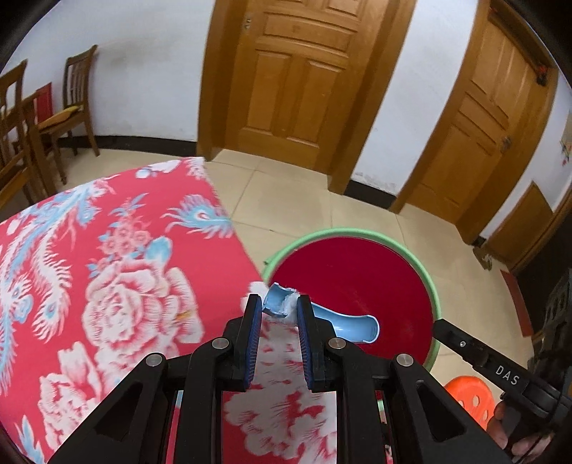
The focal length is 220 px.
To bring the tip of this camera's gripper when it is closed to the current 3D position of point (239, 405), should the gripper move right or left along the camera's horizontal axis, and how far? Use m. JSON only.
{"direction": "left", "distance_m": 0.029}

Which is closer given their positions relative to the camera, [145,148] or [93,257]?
[93,257]

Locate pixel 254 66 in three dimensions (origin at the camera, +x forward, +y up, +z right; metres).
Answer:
(1.002, 1.073, -0.157)

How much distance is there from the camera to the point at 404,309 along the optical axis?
0.295 metres

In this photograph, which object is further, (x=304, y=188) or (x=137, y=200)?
(x=304, y=188)

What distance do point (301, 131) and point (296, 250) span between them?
125.2cm

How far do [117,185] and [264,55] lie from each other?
125.5 centimetres

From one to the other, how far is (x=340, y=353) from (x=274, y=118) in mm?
1456

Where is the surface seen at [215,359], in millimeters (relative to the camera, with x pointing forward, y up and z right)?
(67, -40, -23)

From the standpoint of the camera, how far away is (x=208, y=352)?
2.74 inches

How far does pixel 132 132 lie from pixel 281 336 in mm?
1708

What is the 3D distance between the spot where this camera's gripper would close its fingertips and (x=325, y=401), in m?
0.092

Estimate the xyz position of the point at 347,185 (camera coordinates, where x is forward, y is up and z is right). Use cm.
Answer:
(130.0, 36.6, 41.6)

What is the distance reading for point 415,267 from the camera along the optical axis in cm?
27.4

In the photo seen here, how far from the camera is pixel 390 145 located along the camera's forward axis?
1.057 m

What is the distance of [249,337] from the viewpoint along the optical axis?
0.083 m

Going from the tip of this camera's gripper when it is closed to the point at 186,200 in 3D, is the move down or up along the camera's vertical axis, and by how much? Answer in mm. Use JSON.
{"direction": "up", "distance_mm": 89}

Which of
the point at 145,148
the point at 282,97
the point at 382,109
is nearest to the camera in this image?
the point at 382,109

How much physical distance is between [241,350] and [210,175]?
1293mm

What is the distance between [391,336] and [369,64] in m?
1.348

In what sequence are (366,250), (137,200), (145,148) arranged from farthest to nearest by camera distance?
(145,148)
(366,250)
(137,200)

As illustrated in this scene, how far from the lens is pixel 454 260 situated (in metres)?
1.226

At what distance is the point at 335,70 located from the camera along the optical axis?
3.153 feet

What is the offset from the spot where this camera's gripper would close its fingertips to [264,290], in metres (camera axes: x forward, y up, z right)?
(0.061, -0.005, -0.014)

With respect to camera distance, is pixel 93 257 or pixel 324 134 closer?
pixel 93 257

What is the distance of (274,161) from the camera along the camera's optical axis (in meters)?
1.454

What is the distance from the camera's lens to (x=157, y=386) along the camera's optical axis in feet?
0.164
